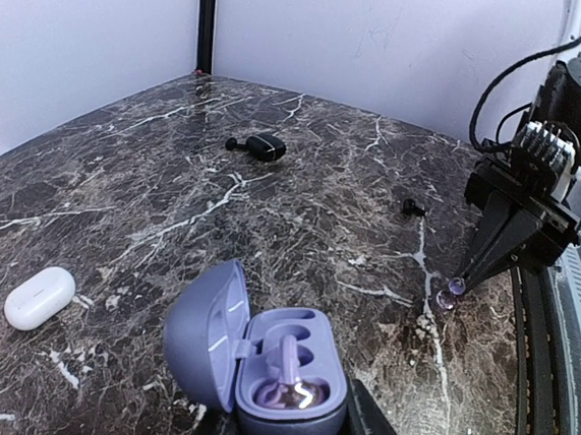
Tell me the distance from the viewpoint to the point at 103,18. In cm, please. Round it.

It's roughly 52 centimeters from the lens.

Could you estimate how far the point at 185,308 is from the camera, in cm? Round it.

8 centimeters from the camera.

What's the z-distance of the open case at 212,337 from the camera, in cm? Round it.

Maybe 7 centimeters.

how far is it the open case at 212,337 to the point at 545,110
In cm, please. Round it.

The distance is about 30 centimeters.

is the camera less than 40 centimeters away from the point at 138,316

yes

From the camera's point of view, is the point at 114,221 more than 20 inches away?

no

